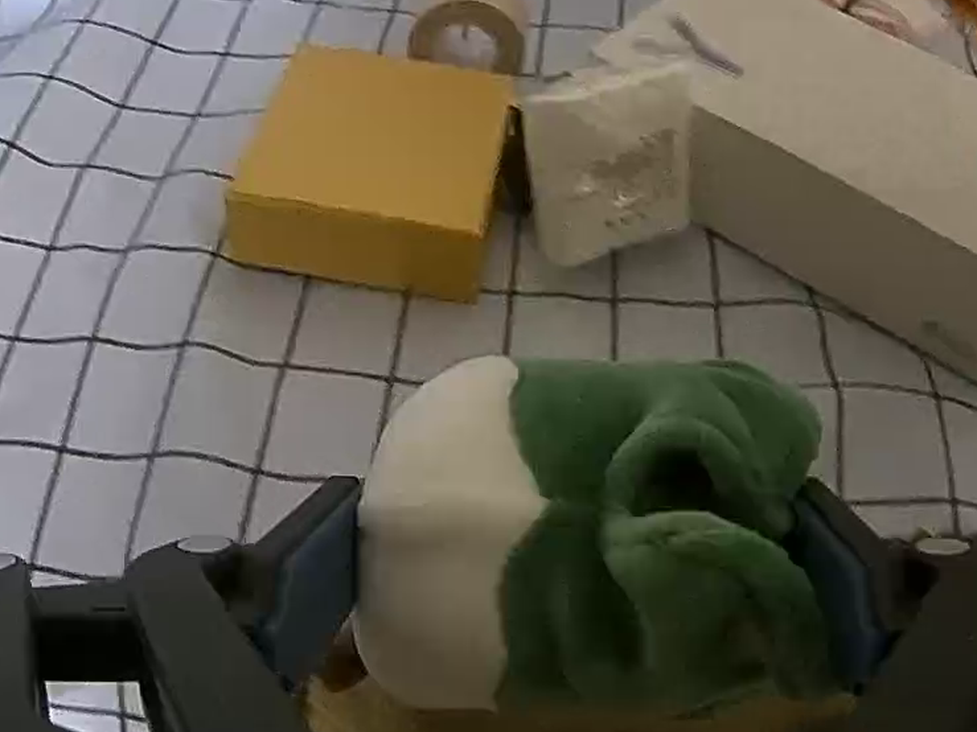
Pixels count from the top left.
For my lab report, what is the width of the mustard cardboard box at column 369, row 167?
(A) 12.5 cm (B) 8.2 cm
B
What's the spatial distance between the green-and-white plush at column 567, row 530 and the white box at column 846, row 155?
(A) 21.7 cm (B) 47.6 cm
A
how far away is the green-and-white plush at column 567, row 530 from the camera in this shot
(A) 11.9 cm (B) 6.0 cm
A
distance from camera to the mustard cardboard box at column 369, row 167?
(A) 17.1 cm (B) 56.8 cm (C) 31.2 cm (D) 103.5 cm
C
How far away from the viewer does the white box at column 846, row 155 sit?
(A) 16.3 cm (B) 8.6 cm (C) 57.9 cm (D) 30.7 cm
D
